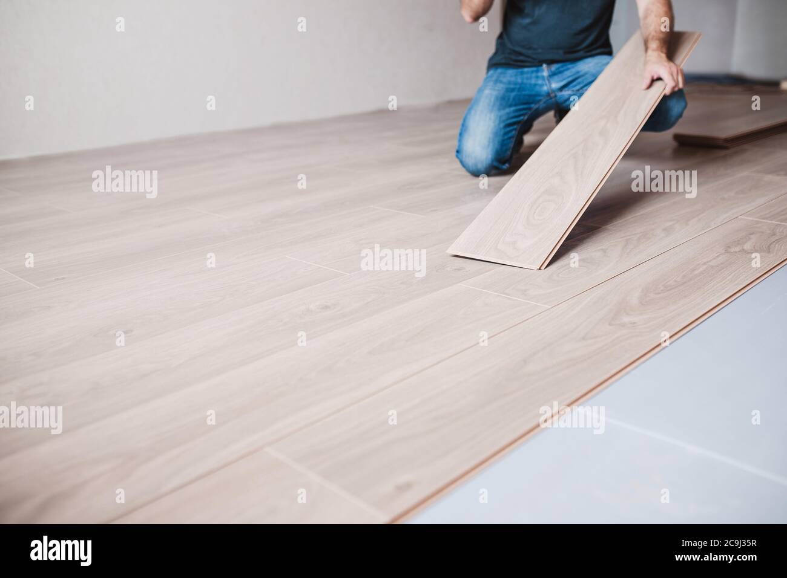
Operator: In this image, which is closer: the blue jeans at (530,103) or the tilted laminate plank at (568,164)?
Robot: The tilted laminate plank is closest.
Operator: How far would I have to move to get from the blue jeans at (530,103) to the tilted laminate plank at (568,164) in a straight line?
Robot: Straight line: 23.0 inches.
